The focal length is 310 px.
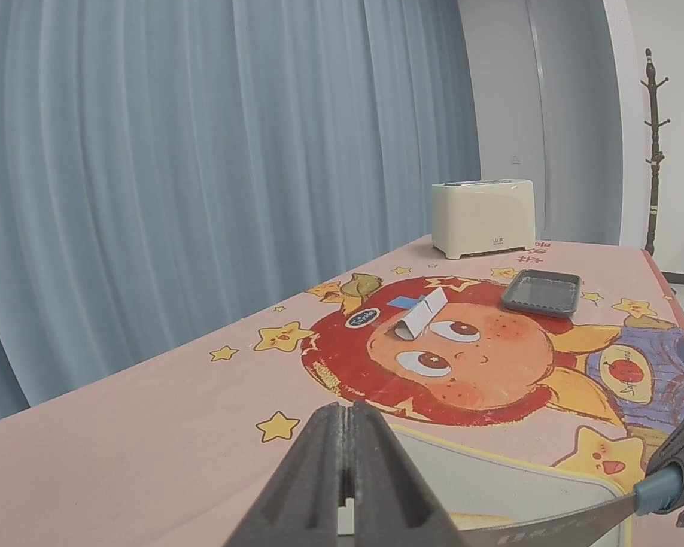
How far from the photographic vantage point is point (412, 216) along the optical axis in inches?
70.89

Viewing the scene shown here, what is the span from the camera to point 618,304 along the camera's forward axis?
0.36 m

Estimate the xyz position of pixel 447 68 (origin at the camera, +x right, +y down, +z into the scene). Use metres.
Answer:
(0.796, -1.515, 1.968)

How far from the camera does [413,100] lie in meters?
1.67

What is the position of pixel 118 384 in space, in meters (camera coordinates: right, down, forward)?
(-0.263, 0.136, 0.312)

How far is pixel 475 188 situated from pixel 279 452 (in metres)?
0.59

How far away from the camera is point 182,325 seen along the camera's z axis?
34.15 inches

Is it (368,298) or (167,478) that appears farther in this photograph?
(368,298)

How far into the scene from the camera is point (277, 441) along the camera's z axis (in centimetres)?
23.5

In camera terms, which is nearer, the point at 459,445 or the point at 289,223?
the point at 459,445

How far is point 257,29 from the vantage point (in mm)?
875

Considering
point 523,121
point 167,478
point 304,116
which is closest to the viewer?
point 167,478

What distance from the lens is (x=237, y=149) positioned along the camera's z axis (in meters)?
0.92

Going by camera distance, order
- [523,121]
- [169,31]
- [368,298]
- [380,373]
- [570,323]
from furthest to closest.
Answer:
[523,121] → [169,31] → [368,298] → [570,323] → [380,373]

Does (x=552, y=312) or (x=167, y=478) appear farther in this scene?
(x=552, y=312)

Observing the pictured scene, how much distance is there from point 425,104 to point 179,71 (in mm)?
1543

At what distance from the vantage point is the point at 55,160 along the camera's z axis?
0.53m

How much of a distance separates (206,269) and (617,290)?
3.243 ft

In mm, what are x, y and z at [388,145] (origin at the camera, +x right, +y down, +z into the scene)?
(248, -669, 1546)

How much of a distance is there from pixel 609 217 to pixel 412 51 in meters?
1.92

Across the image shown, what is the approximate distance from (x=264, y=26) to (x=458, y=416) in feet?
4.09

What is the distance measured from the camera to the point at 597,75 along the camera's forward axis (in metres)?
1.70

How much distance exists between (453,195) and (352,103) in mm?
940
